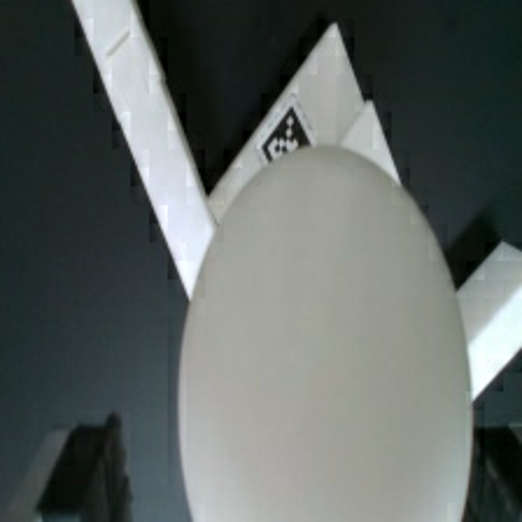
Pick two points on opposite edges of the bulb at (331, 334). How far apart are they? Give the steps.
True size ≈ 5.9 cm
Opposite edges: (185, 334), (464, 334)
Size in the image = 464 − 185 = 279 px
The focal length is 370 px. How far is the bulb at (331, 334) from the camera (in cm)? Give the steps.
Distance from the camera = focal length × true size / size in the image = 370 × 5.9 / 279 = 7.8 cm
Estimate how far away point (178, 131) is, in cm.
16.8
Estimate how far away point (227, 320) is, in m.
0.08
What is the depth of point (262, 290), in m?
0.08
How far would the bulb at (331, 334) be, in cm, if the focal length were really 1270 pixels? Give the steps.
Distance from the camera = focal length × true size / size in the image = 1270 × 5.9 / 279 = 26.9 cm
